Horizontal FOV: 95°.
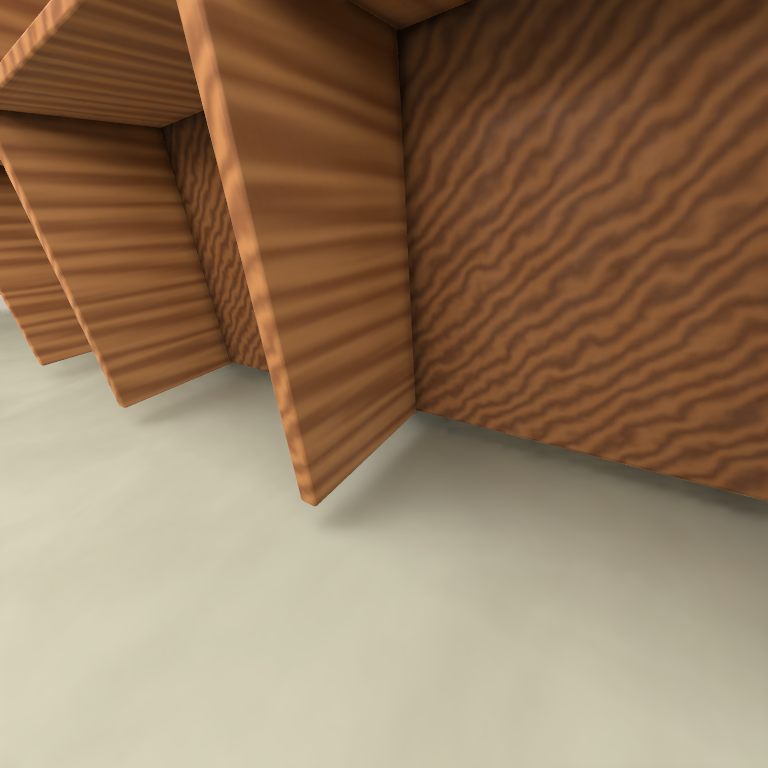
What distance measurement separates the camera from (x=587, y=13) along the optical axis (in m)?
0.340

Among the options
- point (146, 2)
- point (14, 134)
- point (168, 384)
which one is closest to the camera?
point (146, 2)

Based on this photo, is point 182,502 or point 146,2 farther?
point 182,502

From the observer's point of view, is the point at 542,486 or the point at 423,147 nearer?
the point at 423,147

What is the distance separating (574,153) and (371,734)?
0.607 m

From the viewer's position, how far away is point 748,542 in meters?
0.435

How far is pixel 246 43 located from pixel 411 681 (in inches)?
22.93

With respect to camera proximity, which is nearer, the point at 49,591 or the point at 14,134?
the point at 49,591

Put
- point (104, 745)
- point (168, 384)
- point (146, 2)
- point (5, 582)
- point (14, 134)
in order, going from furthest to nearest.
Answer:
point (168, 384), point (14, 134), point (5, 582), point (146, 2), point (104, 745)

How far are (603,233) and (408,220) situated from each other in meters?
0.259

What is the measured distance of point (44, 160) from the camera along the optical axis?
2.034ft

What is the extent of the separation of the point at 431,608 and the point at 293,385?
0.296m

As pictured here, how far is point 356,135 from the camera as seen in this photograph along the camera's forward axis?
1.342 ft

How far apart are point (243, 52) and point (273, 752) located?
1.921 feet

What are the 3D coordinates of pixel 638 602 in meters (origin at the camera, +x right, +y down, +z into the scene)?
(0.278, 0.238, 0.383)

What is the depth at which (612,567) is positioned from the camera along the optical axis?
16.58 inches

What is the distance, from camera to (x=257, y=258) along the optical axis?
33.5 cm

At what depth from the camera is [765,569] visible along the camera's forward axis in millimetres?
404

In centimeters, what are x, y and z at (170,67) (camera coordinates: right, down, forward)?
(-28.8, -42.7, 47.4)

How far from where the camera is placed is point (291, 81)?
327mm

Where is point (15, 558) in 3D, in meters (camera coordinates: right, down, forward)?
(-0.532, 0.252, 0.507)

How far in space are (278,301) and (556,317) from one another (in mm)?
355

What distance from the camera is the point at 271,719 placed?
32.0 centimetres
